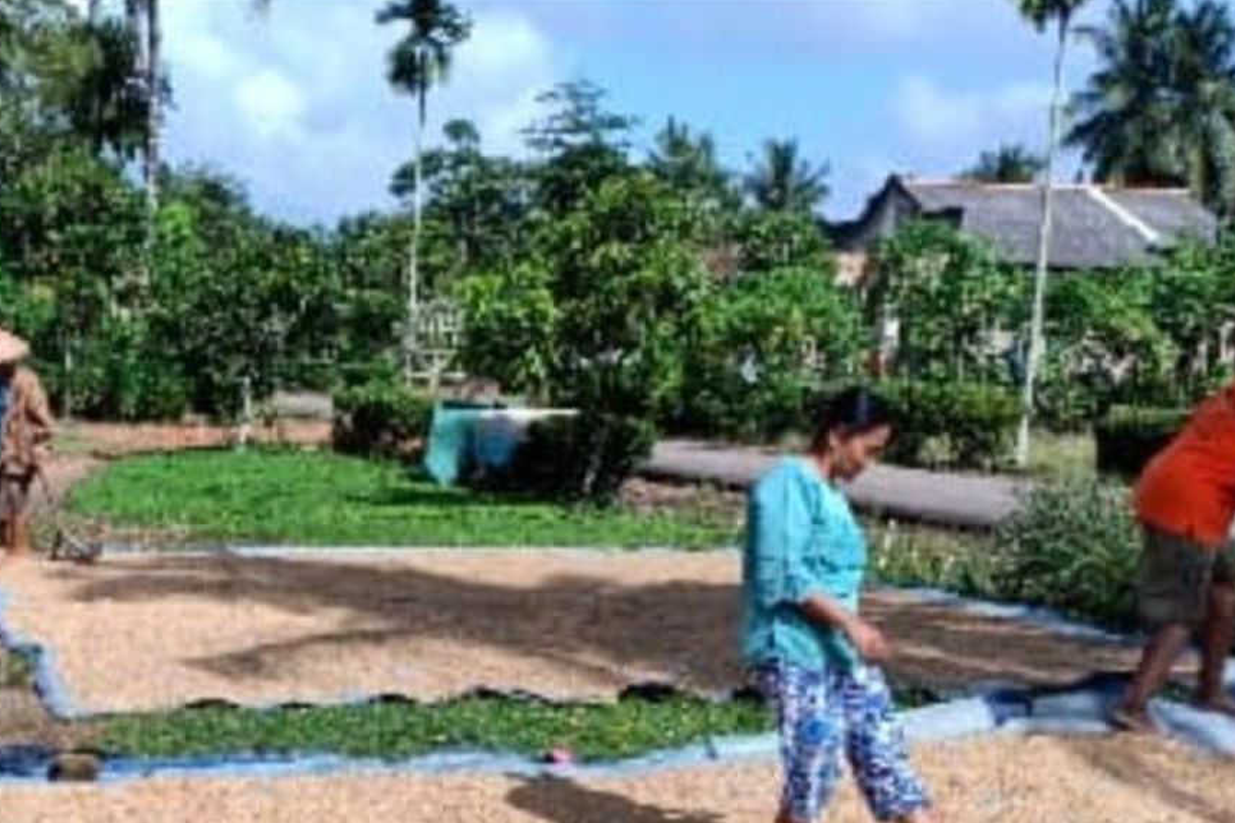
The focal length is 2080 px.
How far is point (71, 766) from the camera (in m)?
6.719
